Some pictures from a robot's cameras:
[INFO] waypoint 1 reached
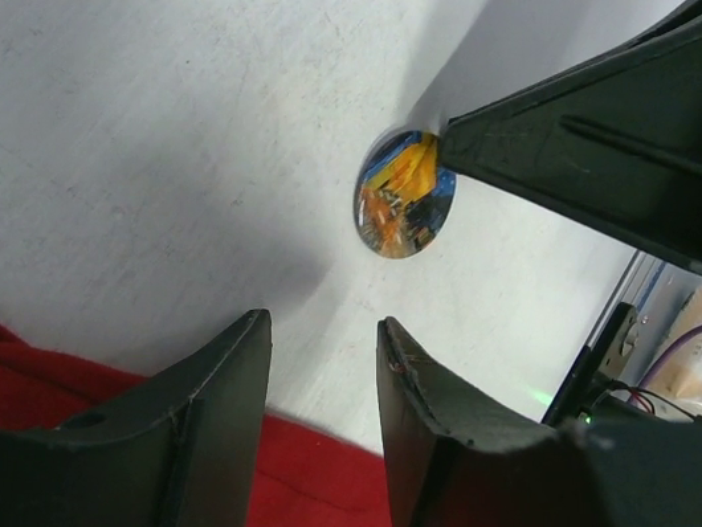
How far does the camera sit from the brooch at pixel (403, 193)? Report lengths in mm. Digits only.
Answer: 175
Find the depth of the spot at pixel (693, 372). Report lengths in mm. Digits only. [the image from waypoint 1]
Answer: 506
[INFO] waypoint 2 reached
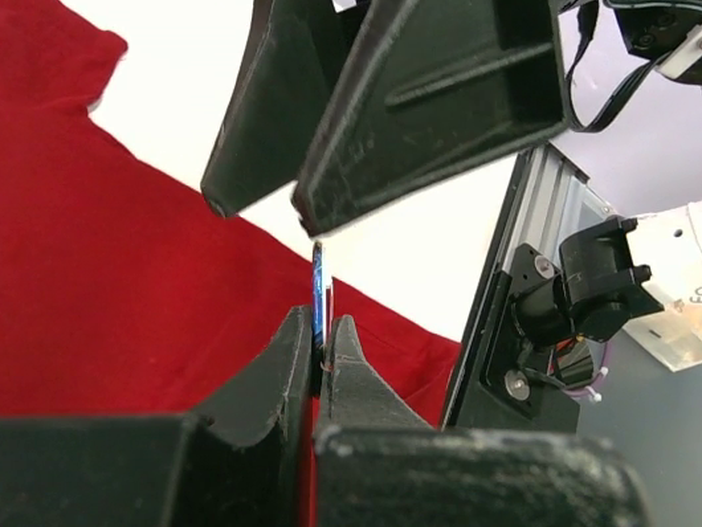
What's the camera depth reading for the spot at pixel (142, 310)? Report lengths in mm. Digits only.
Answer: 363
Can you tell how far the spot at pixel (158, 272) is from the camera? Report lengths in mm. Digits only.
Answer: 381
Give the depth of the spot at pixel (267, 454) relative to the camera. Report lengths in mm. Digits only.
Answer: 48
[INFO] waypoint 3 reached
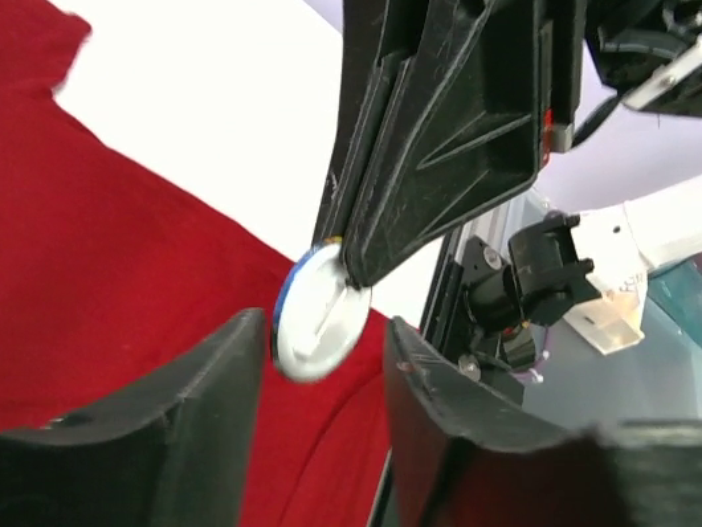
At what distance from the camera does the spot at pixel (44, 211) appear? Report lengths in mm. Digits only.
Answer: 359
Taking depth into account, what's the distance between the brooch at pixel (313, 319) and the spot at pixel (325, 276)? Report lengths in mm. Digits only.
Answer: 13
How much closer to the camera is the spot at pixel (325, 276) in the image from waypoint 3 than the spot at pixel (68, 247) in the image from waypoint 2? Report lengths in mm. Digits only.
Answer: 218
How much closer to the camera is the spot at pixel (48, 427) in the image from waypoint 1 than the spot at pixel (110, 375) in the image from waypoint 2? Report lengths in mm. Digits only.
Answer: 223
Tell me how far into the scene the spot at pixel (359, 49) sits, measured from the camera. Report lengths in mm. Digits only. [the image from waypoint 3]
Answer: 160
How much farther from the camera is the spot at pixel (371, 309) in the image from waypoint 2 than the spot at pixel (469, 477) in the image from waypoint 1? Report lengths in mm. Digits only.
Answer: 418
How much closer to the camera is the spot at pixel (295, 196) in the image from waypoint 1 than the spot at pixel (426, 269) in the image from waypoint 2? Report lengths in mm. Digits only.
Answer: 375
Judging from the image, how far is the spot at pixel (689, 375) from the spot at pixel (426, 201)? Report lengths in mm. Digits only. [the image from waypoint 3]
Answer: 887
